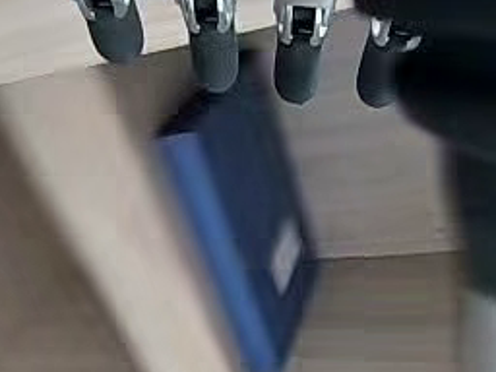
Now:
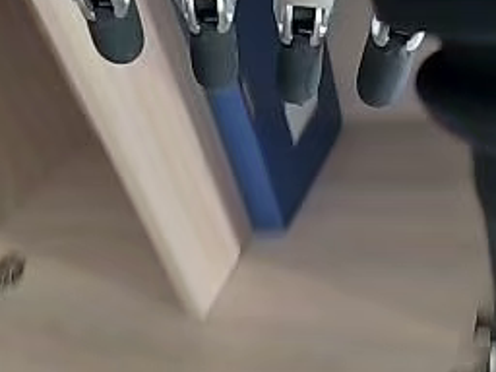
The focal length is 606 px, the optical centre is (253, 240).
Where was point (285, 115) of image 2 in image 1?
[272, 262]
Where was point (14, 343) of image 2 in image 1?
out of view
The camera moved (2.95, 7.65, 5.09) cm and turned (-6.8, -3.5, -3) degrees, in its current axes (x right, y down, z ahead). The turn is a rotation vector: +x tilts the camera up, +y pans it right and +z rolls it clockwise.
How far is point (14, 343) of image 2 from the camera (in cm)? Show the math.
Same point in image 1: out of view, so can't triangulate
Estimated depth ≈ 60.7 cm
